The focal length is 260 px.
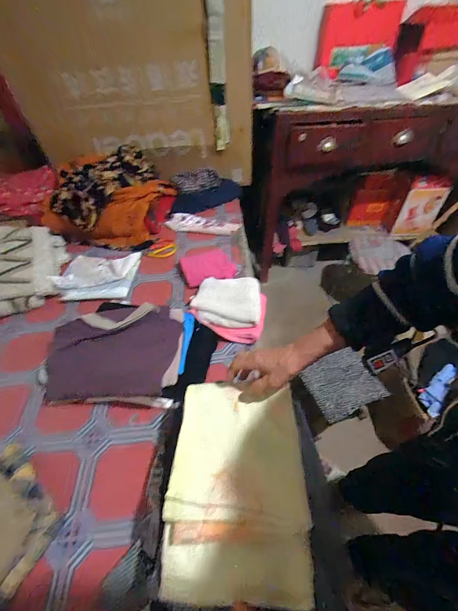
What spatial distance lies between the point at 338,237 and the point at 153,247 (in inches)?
45.26

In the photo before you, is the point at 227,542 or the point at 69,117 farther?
the point at 69,117

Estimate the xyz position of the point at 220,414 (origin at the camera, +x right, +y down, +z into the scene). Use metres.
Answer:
(-0.015, 0.193, 0.464)

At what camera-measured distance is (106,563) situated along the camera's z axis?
1.466ft

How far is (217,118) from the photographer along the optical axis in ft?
3.79

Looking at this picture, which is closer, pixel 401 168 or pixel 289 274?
pixel 401 168

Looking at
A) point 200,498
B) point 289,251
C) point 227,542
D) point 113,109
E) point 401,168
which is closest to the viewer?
point 227,542

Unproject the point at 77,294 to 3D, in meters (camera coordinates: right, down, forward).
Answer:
(-0.497, -0.035, 0.862)

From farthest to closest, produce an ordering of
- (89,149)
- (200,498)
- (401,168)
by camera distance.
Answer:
(401,168) → (89,149) → (200,498)

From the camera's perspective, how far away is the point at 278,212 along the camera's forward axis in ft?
5.15

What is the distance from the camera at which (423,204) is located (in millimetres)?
1497

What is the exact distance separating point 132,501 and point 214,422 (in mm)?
240

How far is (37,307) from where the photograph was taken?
2.773 feet

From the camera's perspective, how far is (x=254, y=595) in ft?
1.06

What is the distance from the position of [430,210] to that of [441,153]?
12.75 inches

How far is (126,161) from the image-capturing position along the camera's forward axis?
1.12m

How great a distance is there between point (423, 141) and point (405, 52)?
1.914 feet

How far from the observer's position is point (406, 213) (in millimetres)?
1542

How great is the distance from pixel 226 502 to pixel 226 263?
69.4 cm

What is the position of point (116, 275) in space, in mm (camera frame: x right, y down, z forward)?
(-385, -103, 901)

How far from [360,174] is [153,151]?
107.5cm

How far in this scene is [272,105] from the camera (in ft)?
3.90
